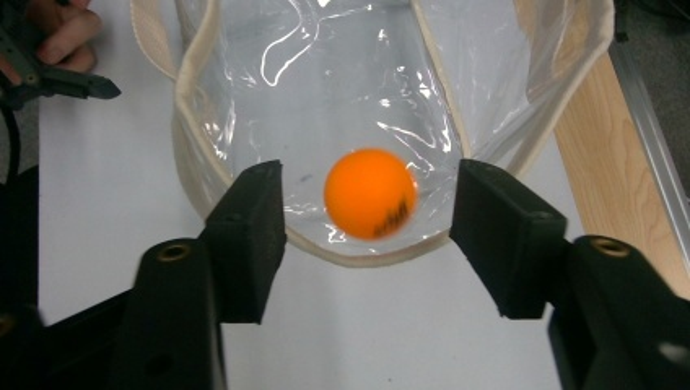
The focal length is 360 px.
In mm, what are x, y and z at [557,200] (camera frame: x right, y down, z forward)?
(201, 6, 332)

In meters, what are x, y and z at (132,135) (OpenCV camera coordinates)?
(-0.205, -0.057, 0.340)

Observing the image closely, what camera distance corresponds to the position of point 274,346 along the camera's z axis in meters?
0.30

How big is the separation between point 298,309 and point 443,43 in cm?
29.8

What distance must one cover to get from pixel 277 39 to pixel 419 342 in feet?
1.06

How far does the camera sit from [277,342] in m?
0.30

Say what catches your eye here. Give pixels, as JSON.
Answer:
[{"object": "ball", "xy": [371, 194]}]

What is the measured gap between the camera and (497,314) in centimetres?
31.3

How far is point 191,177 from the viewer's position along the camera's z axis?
0.632 ft

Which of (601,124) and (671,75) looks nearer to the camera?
(601,124)

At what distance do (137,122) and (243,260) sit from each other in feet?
1.10

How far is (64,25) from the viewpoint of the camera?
28.1 cm

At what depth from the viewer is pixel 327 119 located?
13.60 inches

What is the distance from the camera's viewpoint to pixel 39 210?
32.5 centimetres

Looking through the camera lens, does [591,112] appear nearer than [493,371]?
No

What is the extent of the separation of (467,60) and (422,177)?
0.435 feet

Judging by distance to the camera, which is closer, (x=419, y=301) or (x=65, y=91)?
(x=65, y=91)

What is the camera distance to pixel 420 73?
355 millimetres
